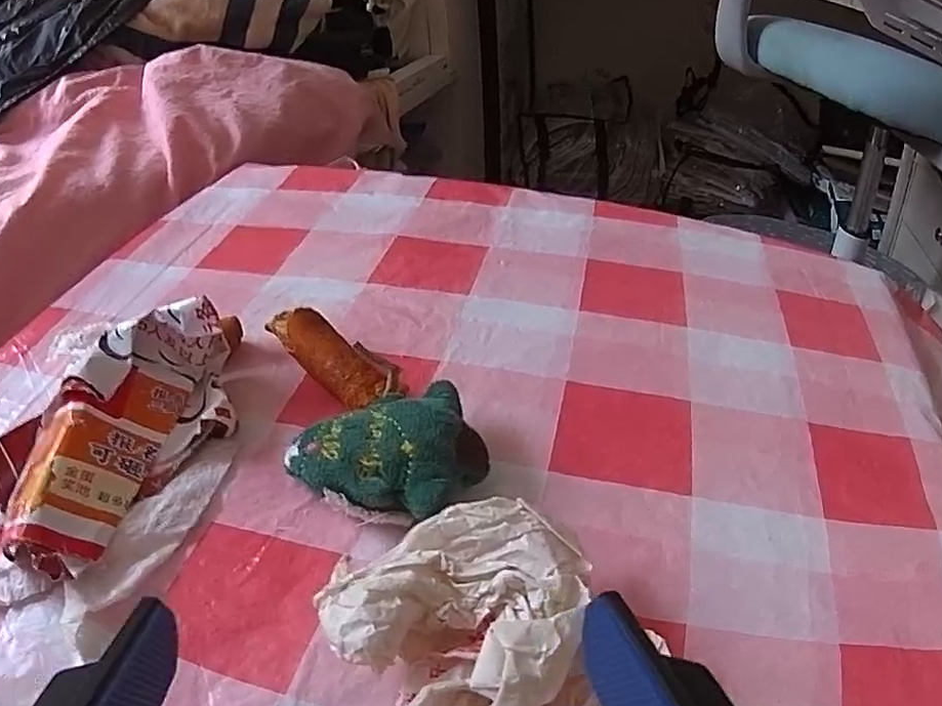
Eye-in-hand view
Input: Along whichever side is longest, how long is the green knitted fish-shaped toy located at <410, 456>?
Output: Roughly 5.7 cm.
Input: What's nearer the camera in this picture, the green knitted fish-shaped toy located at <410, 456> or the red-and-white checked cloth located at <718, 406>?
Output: The green knitted fish-shaped toy is closer.
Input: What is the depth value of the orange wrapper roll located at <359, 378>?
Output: About 25.2 cm from the camera.
